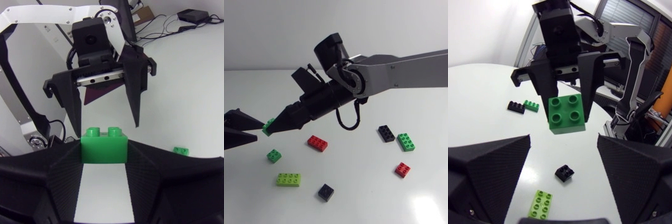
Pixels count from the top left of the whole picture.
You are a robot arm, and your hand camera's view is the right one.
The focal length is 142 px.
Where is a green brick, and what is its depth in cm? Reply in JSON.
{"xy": [567, 114], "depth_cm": 12.4}
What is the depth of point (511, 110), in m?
0.482
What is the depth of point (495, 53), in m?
1.033
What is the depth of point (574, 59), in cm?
18.3
